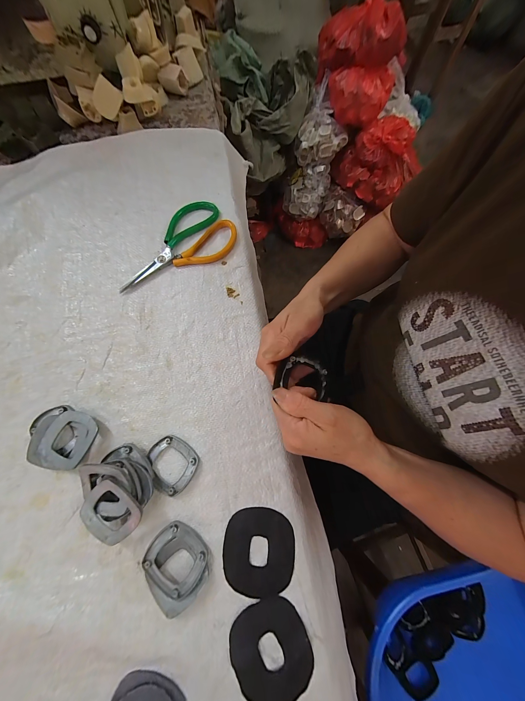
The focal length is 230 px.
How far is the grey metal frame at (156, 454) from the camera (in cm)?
28.1
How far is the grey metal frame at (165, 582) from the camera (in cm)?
25.3
